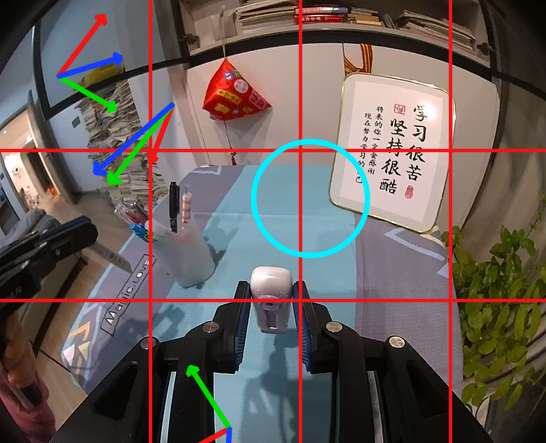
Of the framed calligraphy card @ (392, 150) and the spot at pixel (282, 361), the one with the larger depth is the framed calligraphy card @ (392, 150).
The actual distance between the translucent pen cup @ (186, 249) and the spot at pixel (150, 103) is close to 705 mm.
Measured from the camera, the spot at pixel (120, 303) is 259 mm away.
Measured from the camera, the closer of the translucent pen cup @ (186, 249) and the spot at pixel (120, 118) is the translucent pen cup @ (186, 249).
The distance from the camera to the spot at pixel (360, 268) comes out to 259 mm.
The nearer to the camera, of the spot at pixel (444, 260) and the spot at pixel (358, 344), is the spot at pixel (358, 344).
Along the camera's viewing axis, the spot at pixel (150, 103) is 581 mm out.
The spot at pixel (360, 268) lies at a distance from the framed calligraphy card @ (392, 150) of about 189 mm.
